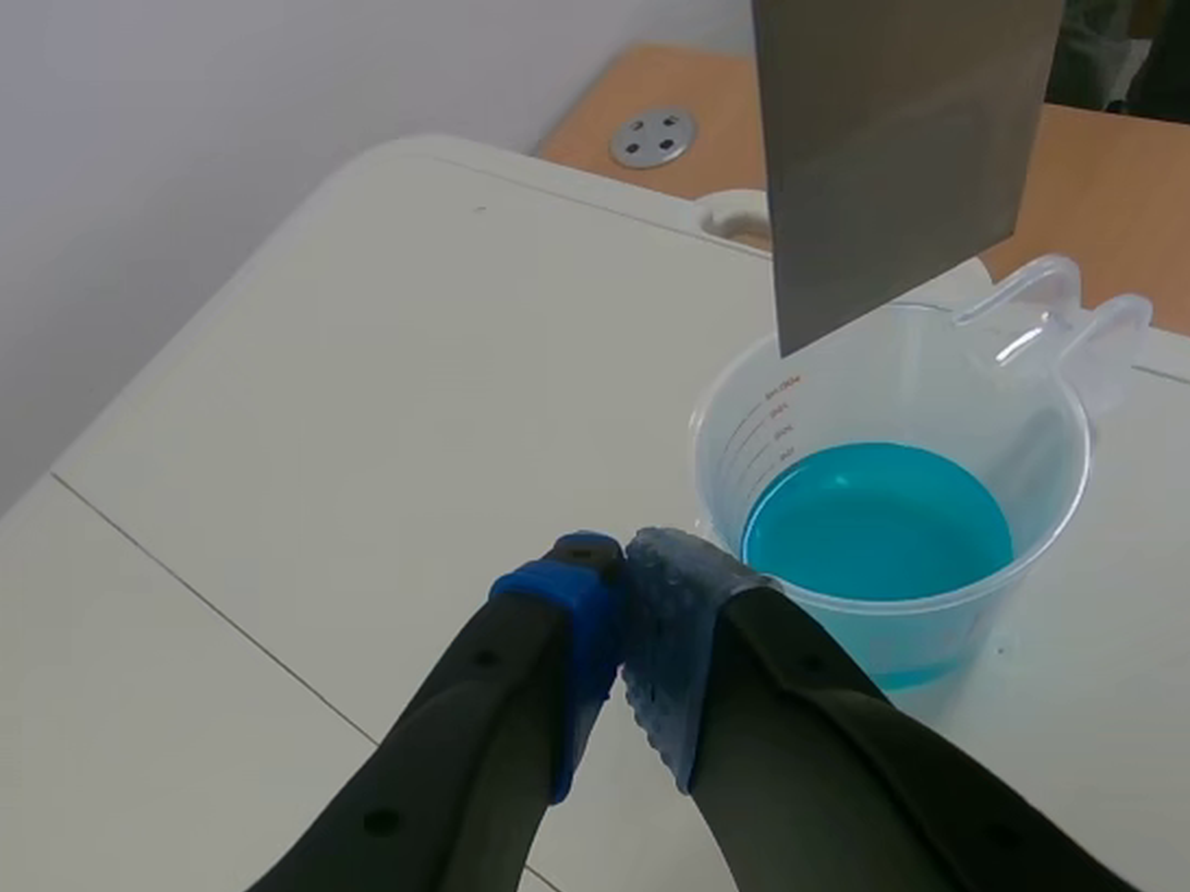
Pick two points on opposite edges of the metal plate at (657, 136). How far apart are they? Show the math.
True size ≈ 7.9 cm
Edge pixels: (610, 152), (693, 124)
Size in the image = √((693 − 610)² + (152 − 124)²) = 88 px
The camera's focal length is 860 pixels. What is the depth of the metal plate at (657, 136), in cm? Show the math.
Distance = focal length × true size / size in the image = 860 × 7.9 / 88 = 77.2 cm
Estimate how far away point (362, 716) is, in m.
0.318
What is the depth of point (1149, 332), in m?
0.298
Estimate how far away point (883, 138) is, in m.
0.137
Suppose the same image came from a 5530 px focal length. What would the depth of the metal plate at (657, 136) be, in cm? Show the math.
Distance = focal length × true size / size in the image = 5530 × 7.9 / 88 = 496.4 cm
